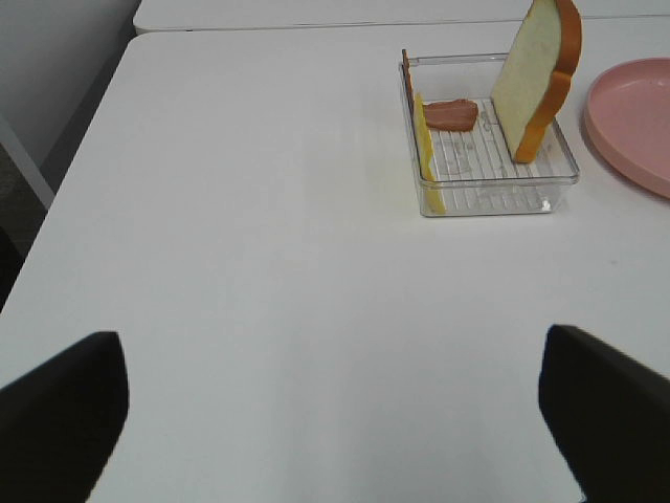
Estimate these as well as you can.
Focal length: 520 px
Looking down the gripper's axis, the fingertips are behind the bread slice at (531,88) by 38.7 cm.
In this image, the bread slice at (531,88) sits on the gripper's right.
